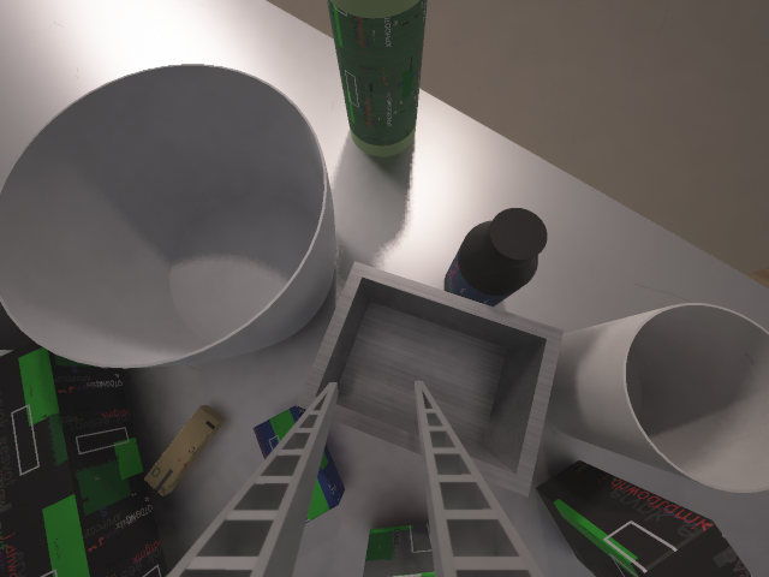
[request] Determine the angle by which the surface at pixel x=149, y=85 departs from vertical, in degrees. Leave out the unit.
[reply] 3
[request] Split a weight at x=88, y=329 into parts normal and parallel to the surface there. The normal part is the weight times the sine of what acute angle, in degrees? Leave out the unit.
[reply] 6
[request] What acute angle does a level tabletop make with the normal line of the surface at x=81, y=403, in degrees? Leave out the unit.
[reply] 0
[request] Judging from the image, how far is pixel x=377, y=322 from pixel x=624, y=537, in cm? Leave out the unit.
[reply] 17.9
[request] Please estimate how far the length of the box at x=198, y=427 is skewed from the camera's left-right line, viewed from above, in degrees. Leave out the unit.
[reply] 56
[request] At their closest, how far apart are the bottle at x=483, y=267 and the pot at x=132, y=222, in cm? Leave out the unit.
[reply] 8.0
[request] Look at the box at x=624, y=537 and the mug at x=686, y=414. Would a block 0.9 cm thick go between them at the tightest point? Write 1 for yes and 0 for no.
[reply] 1
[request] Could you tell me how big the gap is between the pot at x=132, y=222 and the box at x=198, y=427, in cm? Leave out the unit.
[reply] 4.1
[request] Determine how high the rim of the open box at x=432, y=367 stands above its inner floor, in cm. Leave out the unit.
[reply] 6.5
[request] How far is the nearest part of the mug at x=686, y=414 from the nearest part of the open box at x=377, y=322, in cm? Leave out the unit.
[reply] 1.5
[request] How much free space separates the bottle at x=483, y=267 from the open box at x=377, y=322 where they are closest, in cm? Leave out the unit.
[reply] 1.0
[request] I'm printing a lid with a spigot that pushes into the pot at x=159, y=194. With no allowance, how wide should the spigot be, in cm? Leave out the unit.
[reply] 17.3
